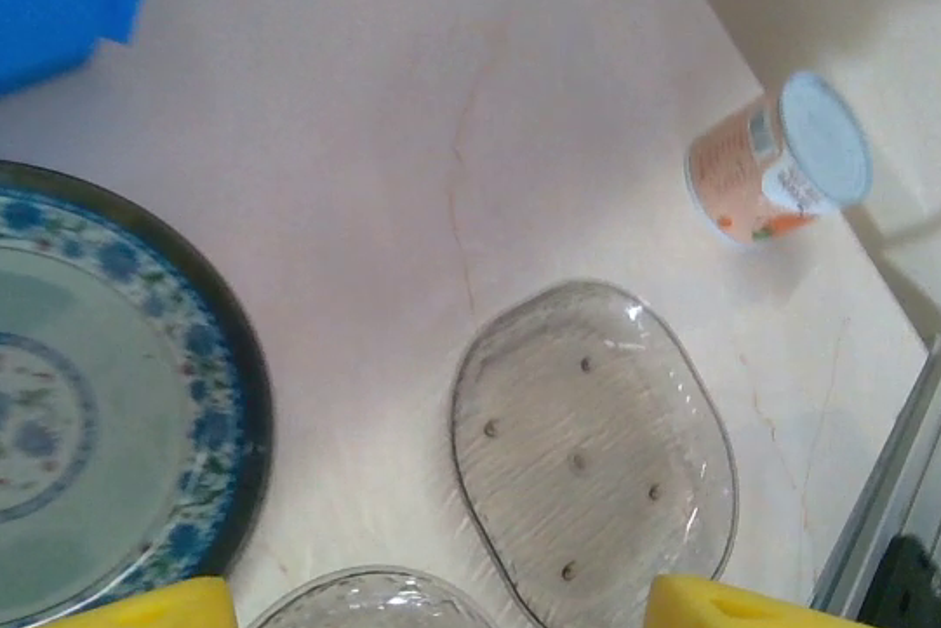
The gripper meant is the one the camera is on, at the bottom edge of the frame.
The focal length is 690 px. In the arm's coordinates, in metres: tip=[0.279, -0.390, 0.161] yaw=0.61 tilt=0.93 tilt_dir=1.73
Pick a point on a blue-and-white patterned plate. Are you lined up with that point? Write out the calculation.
Blue-and-white patterned plate: pixel (73, 411)
Spot straight below the gripper: (208, 612)
Offset right in the picture ≈ -0.046 m
Offset up in the picture ≈ 0.055 m
Picture right, in the arm's axes = (cos(yaw), sin(yaw)) = (cos(0.61), sin(0.61)) = (0.820, 0.573)
Picture up, in the arm's axes = (-sin(yaw), cos(yaw)) = (-0.573, 0.820)
Move = offset right × picture right + offset up × picture up = -0.046 × (0.820, 0.573) + 0.055 × (-0.573, 0.820) = (-0.069, 0.019) m
New position = tip + move = (0.279, -0.390) + (-0.069, 0.019) = (0.210, -0.371) m
Distance to move = √((-0.069)² + 0.019²) = 0.072 m
Lined up (within 0.02 m)? 0.072 ≥ 0.02, so no
